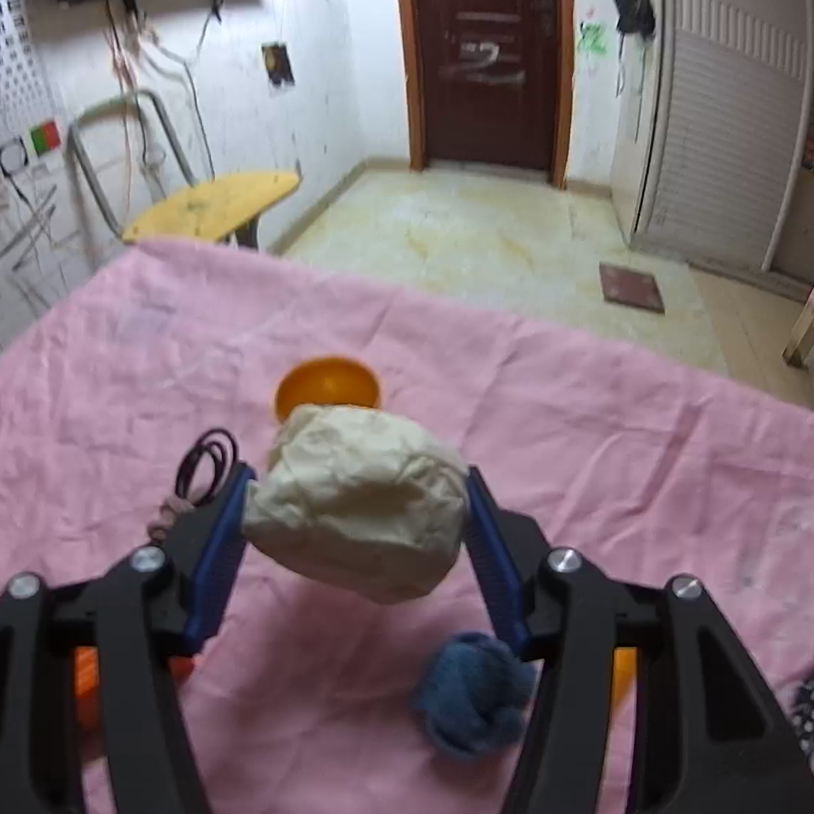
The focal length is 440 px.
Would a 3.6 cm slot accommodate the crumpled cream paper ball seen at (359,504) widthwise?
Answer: no
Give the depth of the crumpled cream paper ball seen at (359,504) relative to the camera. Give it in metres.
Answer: ~0.092 m
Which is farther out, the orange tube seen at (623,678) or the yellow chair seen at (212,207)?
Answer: the yellow chair
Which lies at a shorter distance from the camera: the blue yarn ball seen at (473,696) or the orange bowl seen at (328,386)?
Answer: the blue yarn ball
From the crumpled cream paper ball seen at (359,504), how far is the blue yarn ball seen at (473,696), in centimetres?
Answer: ~5.8 cm
